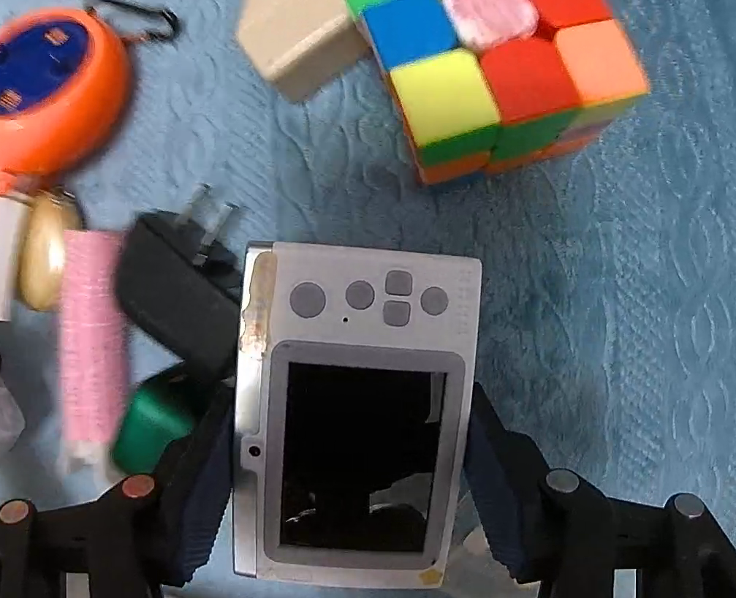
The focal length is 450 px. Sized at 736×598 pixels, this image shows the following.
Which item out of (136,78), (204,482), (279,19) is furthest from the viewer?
(136,78)

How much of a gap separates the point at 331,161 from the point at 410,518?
108 millimetres

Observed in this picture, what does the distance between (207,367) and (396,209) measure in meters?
0.074

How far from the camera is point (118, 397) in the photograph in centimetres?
14.1

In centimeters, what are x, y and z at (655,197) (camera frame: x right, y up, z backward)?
(9.3, 3.1, -12.1)

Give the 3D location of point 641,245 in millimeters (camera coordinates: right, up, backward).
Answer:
(86, 16, -123)

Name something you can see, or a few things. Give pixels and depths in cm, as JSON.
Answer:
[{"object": "beige block", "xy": [305, 18], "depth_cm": 11.1}, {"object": "orange round case", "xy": [42, 88], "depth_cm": 11.1}, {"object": "colourful puzzle cube", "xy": [491, 40], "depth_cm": 8.2}, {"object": "pink hair roller", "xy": [93, 340], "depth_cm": 13.6}, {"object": "black plug adapter", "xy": [180, 292], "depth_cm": 12.3}]

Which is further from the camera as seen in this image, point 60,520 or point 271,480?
point 271,480

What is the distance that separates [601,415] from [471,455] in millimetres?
60

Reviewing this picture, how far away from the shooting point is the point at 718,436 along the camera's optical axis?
0.391ft

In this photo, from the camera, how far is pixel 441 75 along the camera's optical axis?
0.084 m

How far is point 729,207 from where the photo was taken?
0.115 metres

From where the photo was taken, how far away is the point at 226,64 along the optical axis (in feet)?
0.481

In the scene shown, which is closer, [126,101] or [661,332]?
[661,332]

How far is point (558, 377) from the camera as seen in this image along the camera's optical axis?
0.429 ft

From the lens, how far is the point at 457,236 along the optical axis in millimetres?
135

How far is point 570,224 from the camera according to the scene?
128 millimetres

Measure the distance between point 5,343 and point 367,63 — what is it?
219 millimetres
